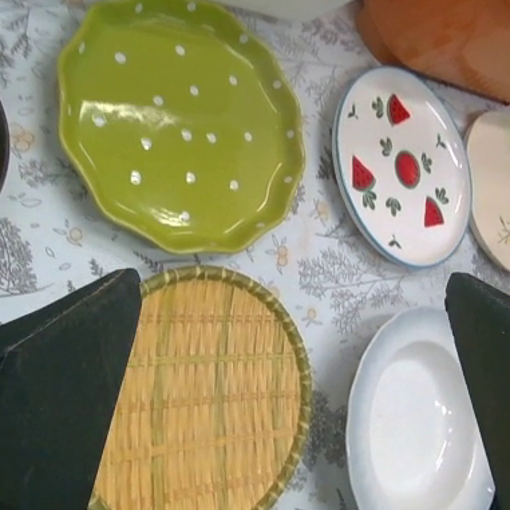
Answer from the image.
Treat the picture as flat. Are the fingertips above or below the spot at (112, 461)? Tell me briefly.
In the picture, the fingertips are above the spot at (112, 461).
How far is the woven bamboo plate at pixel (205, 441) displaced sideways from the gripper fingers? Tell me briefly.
It's 6.0 centimetres to the left.
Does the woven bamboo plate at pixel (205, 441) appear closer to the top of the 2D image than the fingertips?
No.
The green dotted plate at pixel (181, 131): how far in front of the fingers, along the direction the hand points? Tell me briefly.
Around 20.8 centimetres forward.
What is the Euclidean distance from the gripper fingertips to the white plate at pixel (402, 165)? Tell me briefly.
Something like 40.9 centimetres.
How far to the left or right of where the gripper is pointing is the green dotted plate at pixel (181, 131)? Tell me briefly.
About 8.4 centimetres to the left.
